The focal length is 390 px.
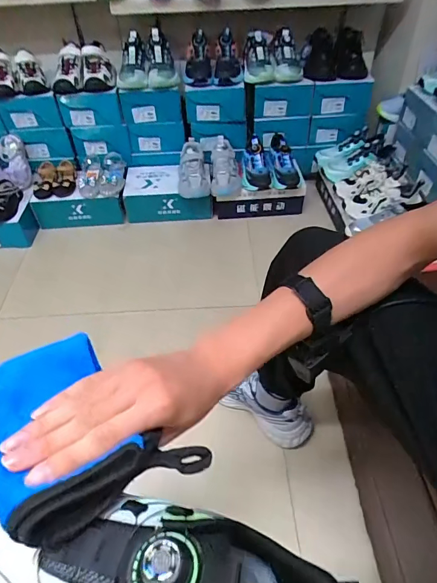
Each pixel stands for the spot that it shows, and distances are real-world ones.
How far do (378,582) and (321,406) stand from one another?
0.337 meters

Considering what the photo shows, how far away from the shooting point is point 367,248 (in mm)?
395

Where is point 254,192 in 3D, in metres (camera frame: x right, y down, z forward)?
(0.128, -0.354, 1.382)

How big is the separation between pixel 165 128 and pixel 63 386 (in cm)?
136.6

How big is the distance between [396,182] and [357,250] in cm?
90.3

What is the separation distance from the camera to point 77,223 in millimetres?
1533

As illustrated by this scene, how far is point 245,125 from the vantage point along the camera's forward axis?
142.2cm

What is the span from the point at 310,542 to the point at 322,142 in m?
1.263

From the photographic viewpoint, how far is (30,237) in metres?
1.450

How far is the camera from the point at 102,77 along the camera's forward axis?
1.384m

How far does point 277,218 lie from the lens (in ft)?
4.896

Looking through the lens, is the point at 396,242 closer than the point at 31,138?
Yes

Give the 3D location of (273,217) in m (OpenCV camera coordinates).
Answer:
(0.213, -0.285, 1.493)

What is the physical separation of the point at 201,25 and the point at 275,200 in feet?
2.322

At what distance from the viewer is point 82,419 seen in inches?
10.46

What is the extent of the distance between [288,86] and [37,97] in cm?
90.8

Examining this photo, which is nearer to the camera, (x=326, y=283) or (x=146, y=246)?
(x=326, y=283)

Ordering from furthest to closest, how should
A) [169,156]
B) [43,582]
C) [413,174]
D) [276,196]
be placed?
1. [169,156]
2. [276,196]
3. [413,174]
4. [43,582]

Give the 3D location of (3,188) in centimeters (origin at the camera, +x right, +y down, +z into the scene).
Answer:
(-80.4, -38.5, 144.9)

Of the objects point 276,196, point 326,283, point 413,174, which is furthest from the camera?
point 276,196

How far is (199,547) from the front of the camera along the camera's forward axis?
9.03 inches

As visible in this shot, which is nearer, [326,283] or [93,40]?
[326,283]

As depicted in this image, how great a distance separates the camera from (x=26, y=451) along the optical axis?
247 millimetres
